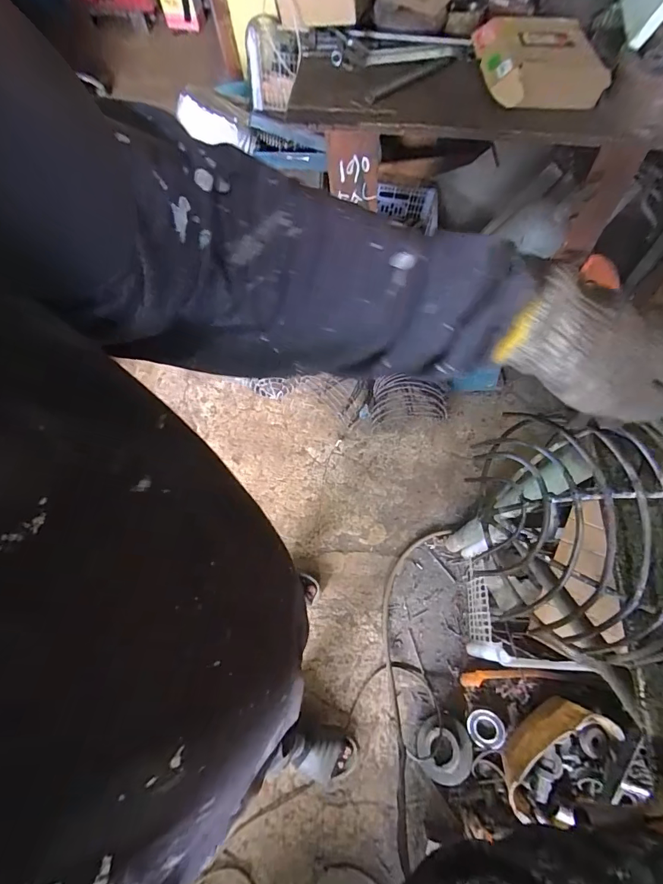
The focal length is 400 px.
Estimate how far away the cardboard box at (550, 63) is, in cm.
95.8
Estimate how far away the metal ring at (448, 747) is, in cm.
99.7
